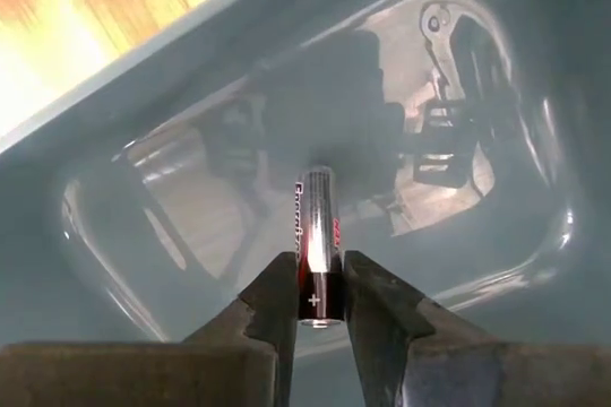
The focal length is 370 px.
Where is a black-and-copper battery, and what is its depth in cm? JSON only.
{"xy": [320, 280], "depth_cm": 9.4}
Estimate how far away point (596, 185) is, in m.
0.11
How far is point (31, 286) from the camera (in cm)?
12.9
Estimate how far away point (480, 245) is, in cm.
13.1
